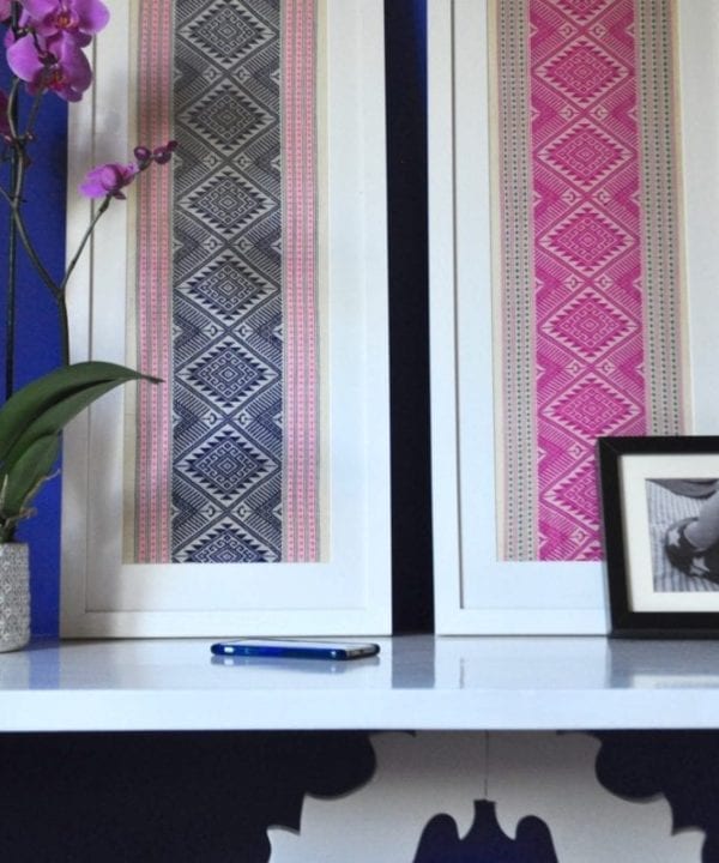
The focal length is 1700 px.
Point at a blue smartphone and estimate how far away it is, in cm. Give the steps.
Location: (295, 649)
Edges: (211, 647), (379, 650)
Size in the image = √((379 - 211)² + (650 - 647)²) = 168 px
Real size ≈ 14.2 cm
Depth = focal length · real size / size in the image = 1700 · 14.2 / 168 = 143.7 cm
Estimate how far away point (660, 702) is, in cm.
128.3
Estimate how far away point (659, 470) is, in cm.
158.6
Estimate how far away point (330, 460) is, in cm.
163.6
